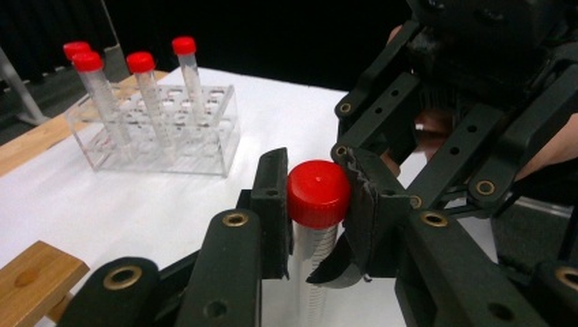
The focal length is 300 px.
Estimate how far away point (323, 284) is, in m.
0.111
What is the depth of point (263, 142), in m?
0.377
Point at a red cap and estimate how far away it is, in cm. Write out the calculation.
Position in the image: (318, 184)
Endpoints: (318, 161), (318, 228)
Size in pixels = 228 - 161 = 67 px
Actual size ≈ 2.0 cm
Depth = focal length × actual size / size in pixels = 300 × 2.0 / 67 = 9.0 cm
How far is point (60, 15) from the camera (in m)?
1.891
